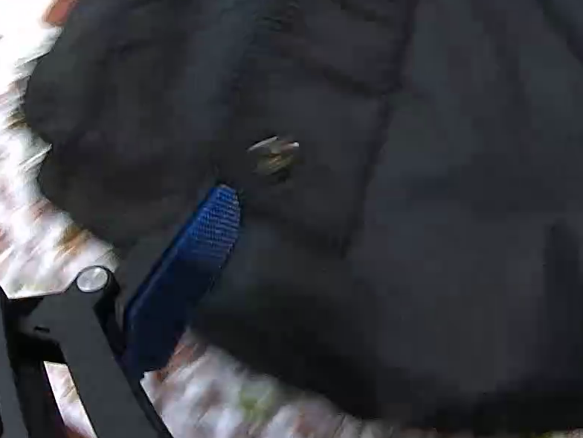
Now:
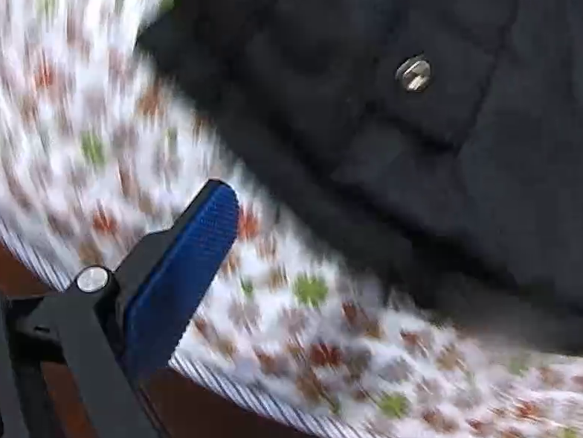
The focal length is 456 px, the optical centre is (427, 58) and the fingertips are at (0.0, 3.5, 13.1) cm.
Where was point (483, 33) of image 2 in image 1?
[364, 71]
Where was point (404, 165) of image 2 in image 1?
[282, 275]
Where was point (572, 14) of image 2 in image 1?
[505, 1]
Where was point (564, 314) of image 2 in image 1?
[571, 372]
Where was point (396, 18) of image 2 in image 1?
[237, 96]
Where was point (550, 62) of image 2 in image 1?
[480, 78]
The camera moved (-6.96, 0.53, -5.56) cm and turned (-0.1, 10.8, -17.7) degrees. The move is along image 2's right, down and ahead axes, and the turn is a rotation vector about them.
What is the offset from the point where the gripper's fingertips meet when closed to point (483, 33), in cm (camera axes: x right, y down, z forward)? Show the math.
Same point in image 1: (364, 71)
Lens distortion: small
Without the rotation = (364, 71) rotated by (0.1, -10.8, 17.7) degrees = (273, 37)
Parallax in x = 273 − 483 = -210 px
Pixels from centre = 273 − 427 = -154 px
Depth = (focal length × move right − pixels from centre × move ahead) ÷ parallax = (456 × (-6.96) − (-154) × (-5.56)) ÷ (-210) = (-3173.76 − 856.24) ÷ (-210) = -4030 ÷ (-210) = 19.2 cm
Right of the camera = (x − centre x) × depth ÷ focal length = (483 − 427) × 19.2 ÷ 456 = 2.4 cm
Down from the camera = (y − centre y) × depth ÷ focal length = (33 − 58) × 19.2 ÷ 456 = -1.1 cm
Offset = (right, down, depth) − fingertips = (2.4, -1.1, 19.2) − (0.0, 3.5, 13.1) = (2.4, -4.6, 6.1) cm
Between the fingers? no
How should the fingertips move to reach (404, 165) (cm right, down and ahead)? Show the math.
Same point in image 1: (282, 275)
Lens distortion: significant, but it mostly cancels in the depth
Without the rotation = (282, 275) rotated by (0.1, -10.8, 17.7) degrees = (114, 222)
Parallax in x = 114 − 404 = -290 px
Pixels from centre = 114 − 427 = -313 px
Depth = (focal length × move right − pixels from centre × move ahead) ÷ parallax = (456 × (-6.96) − (-313) × (-5.56)) ÷ (-290) = (-3173.76 − 1740.28) ÷ (-290) = -4914.04 ÷ (-290) = 16.9 cm
Right of the camera = (x − centre x) × depth ÷ focal length = (404 − 427) × 16.9 ÷ 456 = -0.9 cm
Down from the camera = (y − centre y) × depth ÷ focal length = (165 − 58) × 16.9 ÷ 456 = 4.0 cm
Offset = (right, down, depth) − fingertips = (-0.9, 4.0, 16.9) − (0.0, 3.5, 13.1) = (-0.9, 0.5, 3.8) cm
Between the fingers? no
